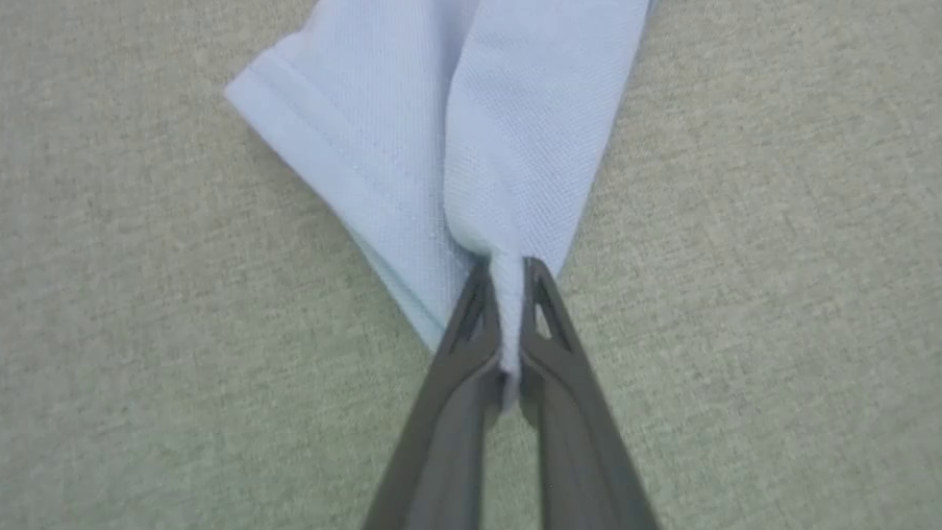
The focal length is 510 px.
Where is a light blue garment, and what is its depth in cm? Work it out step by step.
Pixel: (432, 102)
Edges: (314, 12), (610, 129)
Apparent span = √((610 − 314)² + (129 − 12)²) = 318 px
True span ≈ 8.8 cm
Depth = focal length × true span / apparent span = 510 × 8.8 / 318 = 14.1 cm
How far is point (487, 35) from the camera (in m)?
0.132
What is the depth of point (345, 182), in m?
0.122
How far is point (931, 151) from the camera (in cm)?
15.5
